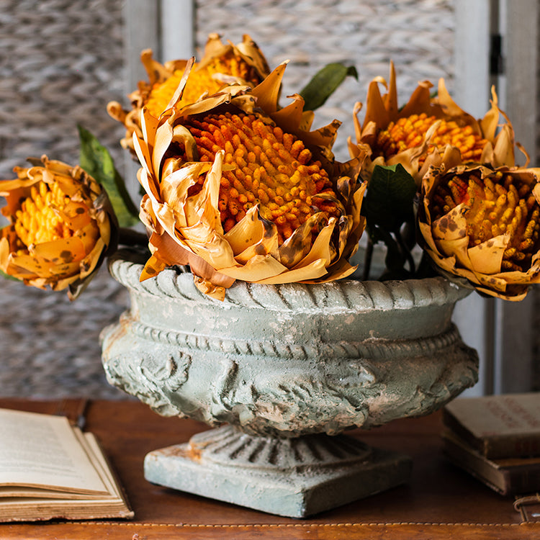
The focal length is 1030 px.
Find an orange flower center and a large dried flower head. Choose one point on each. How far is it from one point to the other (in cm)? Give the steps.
Orange flower center: pixel (262, 172), depth ≈ 70.0 cm
Large dried flower head: pixel (246, 191), depth ≈ 69.2 cm
Gap across the image ≈ 1.7 cm
Depth gap = 70.0 - 69.2 = 0.8 cm
Straight-line distance = sqrt(gap across the image^2 + depth gap^2) = sqrt(1.7^2 + 0.8^2) = 1.9 cm
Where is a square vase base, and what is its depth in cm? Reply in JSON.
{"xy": [278, 476], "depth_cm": 78.1}
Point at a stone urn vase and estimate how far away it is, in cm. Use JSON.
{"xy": [286, 381], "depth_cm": 72.1}
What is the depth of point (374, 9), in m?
1.205
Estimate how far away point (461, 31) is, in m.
1.194
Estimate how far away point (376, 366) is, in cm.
73.5
